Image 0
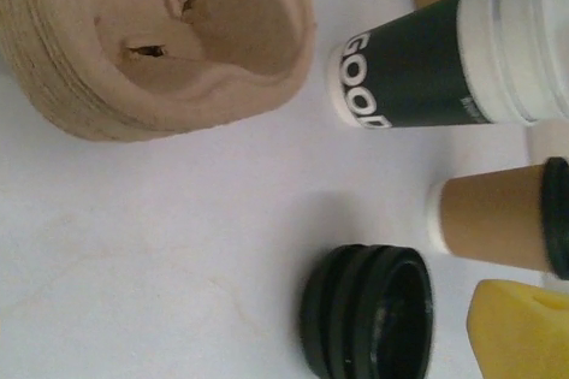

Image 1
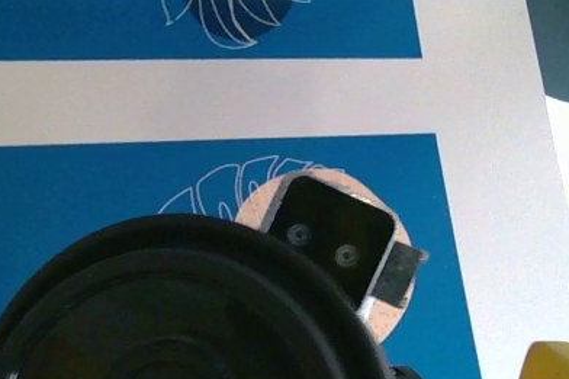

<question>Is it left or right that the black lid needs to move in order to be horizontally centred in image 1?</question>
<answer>Right.</answer>
